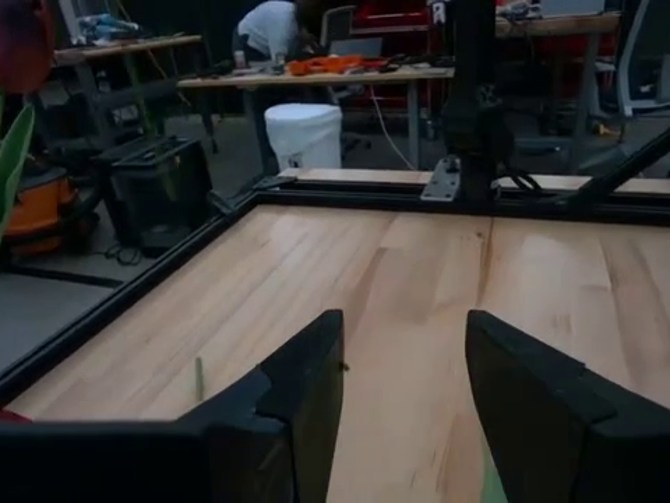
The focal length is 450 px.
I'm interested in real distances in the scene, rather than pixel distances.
**Question:** Distance from pixel (161, 414) to pixel (28, 249)? No need to be exact. Use a full sentence.
**Answer:** Going straight from pixel (28, 249) to pixel (161, 414) covers 2.6 m.

**Question:** What is the distance between the camera and pixel (332, 48)? No need to be exact. Use a full sentence.
**Answer:** The depth of pixel (332, 48) is 3.0 m.

**Question:** Pixel (56, 253) is how far from the camera? No need to be exact. Use a full sentence.
**Answer:** Relative to the camera, pixel (56, 253) sits at a depth of 2.6 m.

**Question:** please estimate depth for pixel (20, 231)
No need to be exact. Use a full sentence.
**Answer:** In camera coordinates, pixel (20, 231) has a depth of 2.5 m.

**Question:** Which is the more distant of pixel (161, 414) and pixel (110, 253)? Use a full sentence.
**Answer:** Comparing pixel (110, 253) and pixel (161, 414), the more distant object is pixel (110, 253).

**Question:** How far do you reckon pixel (332, 48) is from pixel (20, 231)? No need to be exact. Use a full sentence.
**Answer:** The distance of pixel (332, 48) from pixel (20, 231) is about 2.1 m.

**Question:** Depth estimate for pixel (28, 249), please. No need to be exact. Use a full sentence.
**Answer:** The camera sees pixel (28, 249) at a depth of 2.6 m.

**Question:** Tell me if pixel (602, 94) is beyond 2 m from the camera.
**Answer:** Yes.

